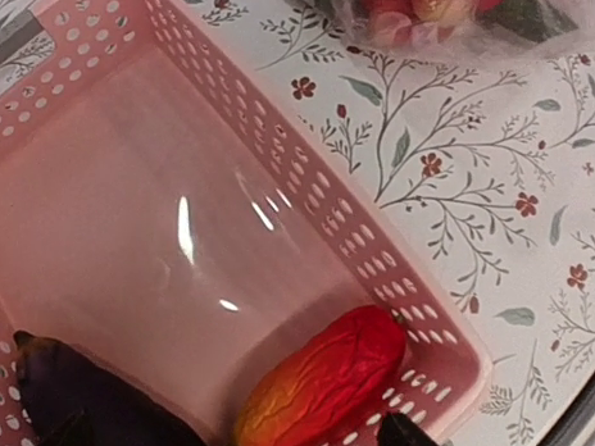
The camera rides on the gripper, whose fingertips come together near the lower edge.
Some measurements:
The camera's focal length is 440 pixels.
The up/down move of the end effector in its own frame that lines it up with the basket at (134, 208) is 2 centimeters down.
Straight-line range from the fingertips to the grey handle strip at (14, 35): 23 centimeters.
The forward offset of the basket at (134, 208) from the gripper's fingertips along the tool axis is 18 centimeters.
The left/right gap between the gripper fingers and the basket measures 6 centimeters left.
